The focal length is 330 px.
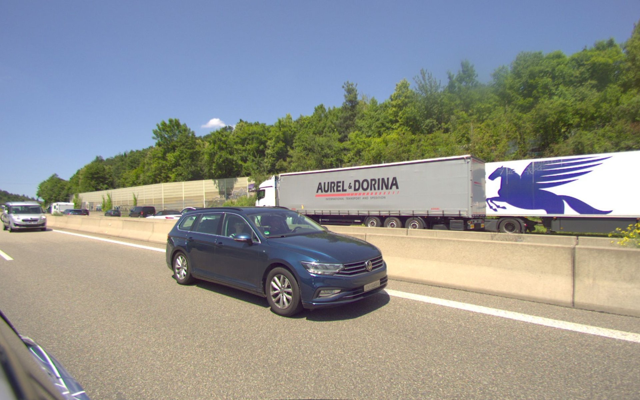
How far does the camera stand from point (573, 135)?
27270mm

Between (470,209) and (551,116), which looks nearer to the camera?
(470,209)

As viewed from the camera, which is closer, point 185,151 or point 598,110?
point 598,110

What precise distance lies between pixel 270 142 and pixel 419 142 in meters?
28.1

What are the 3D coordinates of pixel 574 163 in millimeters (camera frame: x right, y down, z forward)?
(12702, -1662, 16295)

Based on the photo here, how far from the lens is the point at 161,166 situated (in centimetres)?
6373

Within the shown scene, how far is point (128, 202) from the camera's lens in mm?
69604

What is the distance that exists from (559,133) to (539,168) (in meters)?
17.4

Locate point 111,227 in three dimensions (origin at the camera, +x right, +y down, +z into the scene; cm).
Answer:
(-1055, 143, 1724)

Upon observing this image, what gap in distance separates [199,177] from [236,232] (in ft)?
210

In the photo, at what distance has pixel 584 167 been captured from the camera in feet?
52.6

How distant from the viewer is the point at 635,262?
4.29m

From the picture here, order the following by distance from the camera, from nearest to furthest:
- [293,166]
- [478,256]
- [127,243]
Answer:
1. [478,256]
2. [127,243]
3. [293,166]

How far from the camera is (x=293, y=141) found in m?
63.9

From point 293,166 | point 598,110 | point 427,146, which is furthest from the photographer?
point 293,166

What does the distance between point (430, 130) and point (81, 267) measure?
4316 centimetres

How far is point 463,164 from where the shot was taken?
1624 centimetres

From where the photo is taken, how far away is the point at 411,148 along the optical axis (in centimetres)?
3996

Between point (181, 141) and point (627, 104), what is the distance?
60.1 metres

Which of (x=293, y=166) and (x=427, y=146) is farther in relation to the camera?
(x=293, y=166)

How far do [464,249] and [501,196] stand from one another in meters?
11.1

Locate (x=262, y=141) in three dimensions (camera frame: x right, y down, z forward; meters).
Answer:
(-9.03, -9.63, 57.25)

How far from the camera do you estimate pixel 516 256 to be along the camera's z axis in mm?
5176
